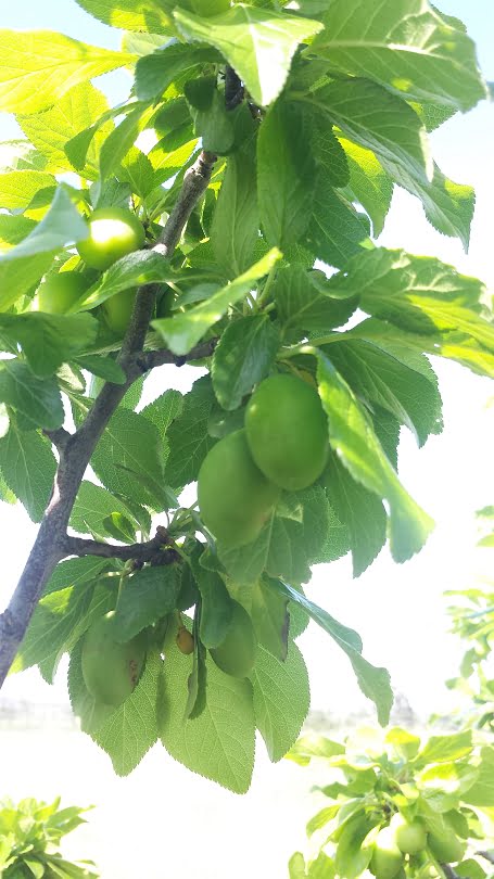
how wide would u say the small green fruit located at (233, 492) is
Maybe 2.5 cm.
